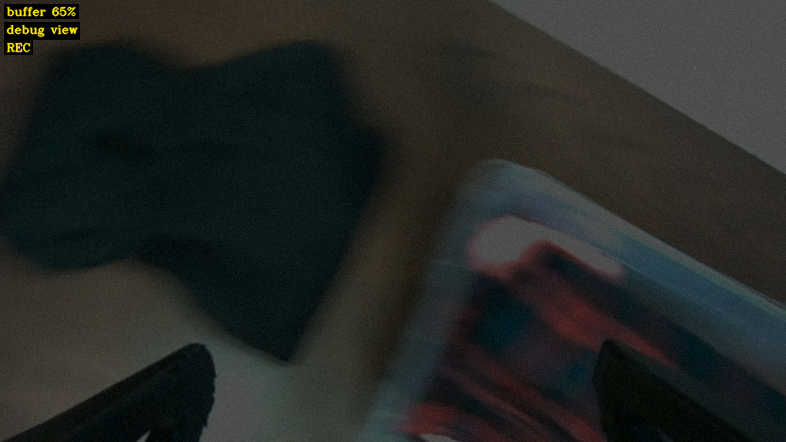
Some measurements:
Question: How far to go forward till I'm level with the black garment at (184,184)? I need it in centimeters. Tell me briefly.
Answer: 22.0 cm along the approach axis.

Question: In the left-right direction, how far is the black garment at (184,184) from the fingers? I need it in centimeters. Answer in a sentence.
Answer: My estimate is 16.5 cm to the left.

